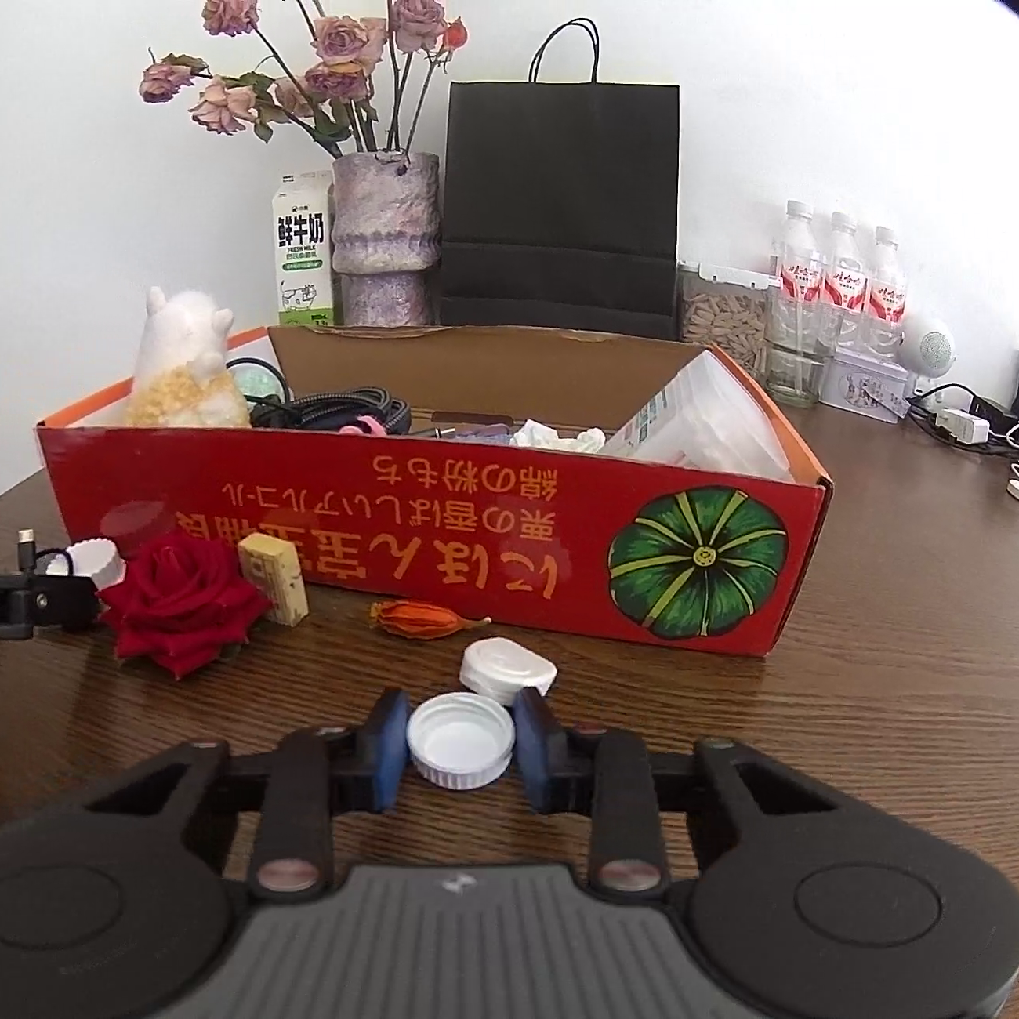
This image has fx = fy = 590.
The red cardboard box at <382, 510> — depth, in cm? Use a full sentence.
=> The camera is separated from the red cardboard box at <382, 510> by 19.5 centimeters.
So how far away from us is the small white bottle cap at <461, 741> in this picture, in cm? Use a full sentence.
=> From where the picture was taken, the small white bottle cap at <461, 741> is about 13.6 centimeters away.
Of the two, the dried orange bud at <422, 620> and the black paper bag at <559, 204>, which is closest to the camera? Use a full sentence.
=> Of the dried orange bud at <422, 620> and the black paper bag at <559, 204>, the one in front from the camera's view is the dried orange bud.
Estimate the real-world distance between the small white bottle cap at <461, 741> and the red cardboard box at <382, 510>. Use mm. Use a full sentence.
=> Measured point to point, the small white bottle cap at <461, 741> and the red cardboard box at <382, 510> are 89 millimeters apart.
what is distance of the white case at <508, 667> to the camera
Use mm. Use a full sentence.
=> The estimated depth of the white case at <508, 667> from the camera is 176 millimeters.
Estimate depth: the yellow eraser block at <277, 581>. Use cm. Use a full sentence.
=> Measured from the camera, the yellow eraser block at <277, 581> is 20.2 centimeters away.
